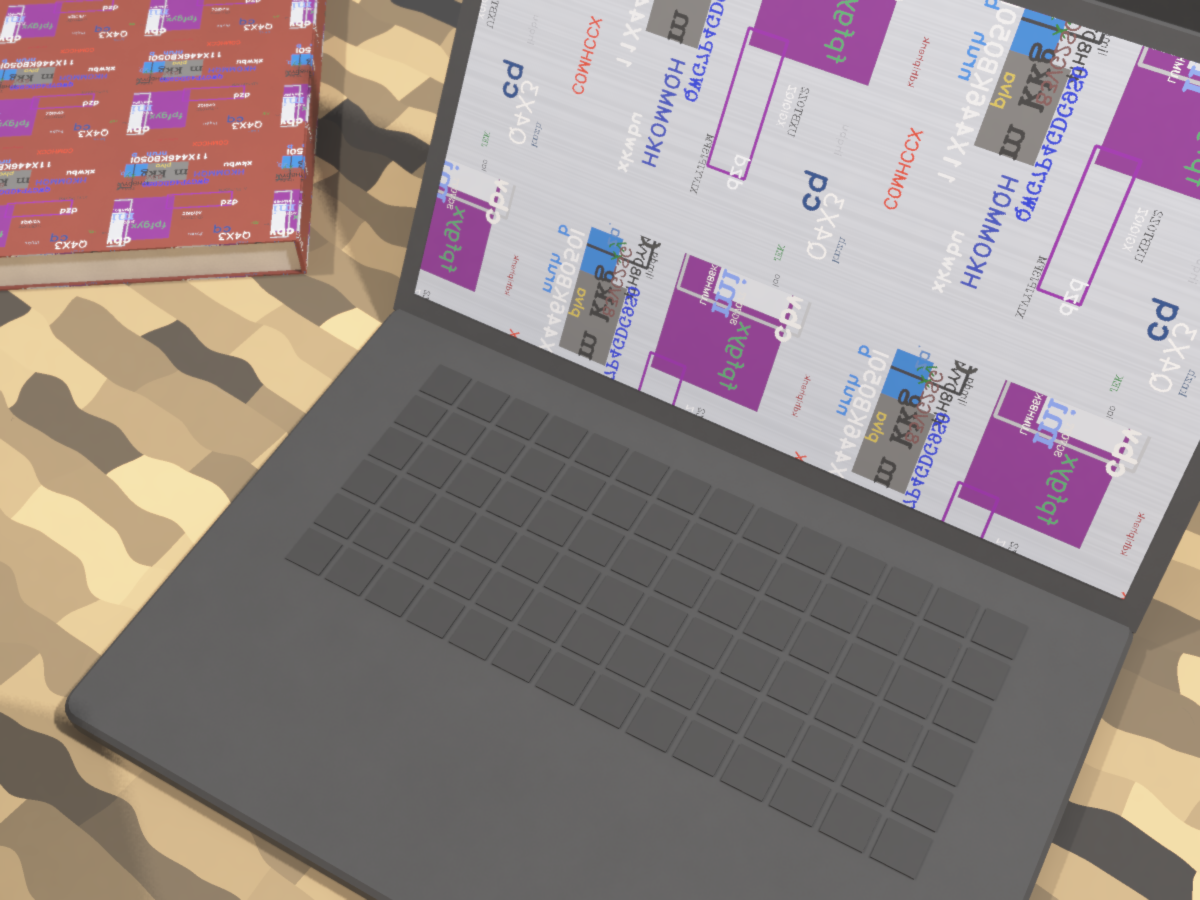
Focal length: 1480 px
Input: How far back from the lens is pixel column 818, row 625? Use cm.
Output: About 55.9 cm from the camera.
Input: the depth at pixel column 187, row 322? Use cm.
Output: Somewhere near 66.8 cm.
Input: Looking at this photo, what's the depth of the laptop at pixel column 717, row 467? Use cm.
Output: Maybe 60.3 cm.
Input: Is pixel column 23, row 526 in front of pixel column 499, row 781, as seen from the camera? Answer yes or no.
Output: No
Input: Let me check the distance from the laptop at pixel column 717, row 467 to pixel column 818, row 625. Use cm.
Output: ~8.1 cm
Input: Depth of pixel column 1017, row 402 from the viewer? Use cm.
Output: I'd estimate 55.2 cm.
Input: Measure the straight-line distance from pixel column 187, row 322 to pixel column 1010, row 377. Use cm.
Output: That's roughly 35.9 cm.
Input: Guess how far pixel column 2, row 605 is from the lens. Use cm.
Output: About 58.3 cm.
